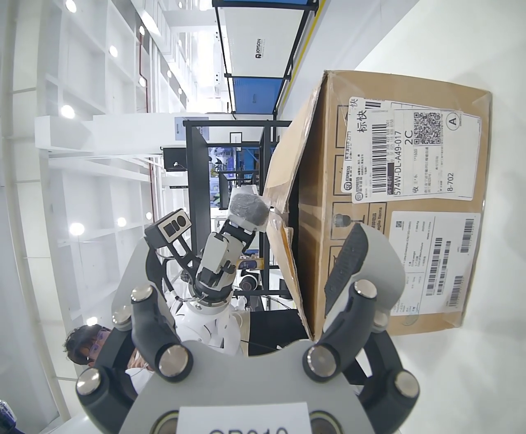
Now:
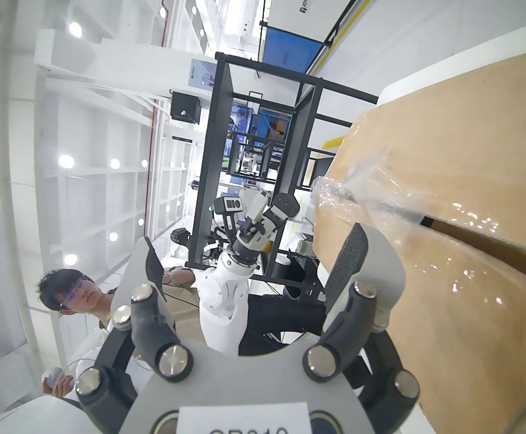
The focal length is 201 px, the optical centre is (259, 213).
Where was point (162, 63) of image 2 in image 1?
[149, 125]
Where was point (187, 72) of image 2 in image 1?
[172, 129]
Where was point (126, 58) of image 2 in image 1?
[117, 128]
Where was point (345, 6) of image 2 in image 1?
[293, 42]
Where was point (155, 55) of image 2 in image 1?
[142, 121]
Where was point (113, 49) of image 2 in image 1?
[104, 122]
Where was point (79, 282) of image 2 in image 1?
[100, 333]
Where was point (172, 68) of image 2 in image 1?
[159, 127]
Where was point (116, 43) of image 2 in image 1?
[106, 117]
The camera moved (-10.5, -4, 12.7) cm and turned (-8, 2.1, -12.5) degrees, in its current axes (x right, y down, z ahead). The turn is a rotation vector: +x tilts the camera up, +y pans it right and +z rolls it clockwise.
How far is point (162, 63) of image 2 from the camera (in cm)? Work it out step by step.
Match in image 1: (149, 125)
Lens distortion: too large to triangulate
Depth by eye ≈ 318.8 cm
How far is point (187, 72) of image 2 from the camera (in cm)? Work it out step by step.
Match in image 1: (172, 129)
Lens distortion: too large to triangulate
Depth by eye ≈ 324.6 cm
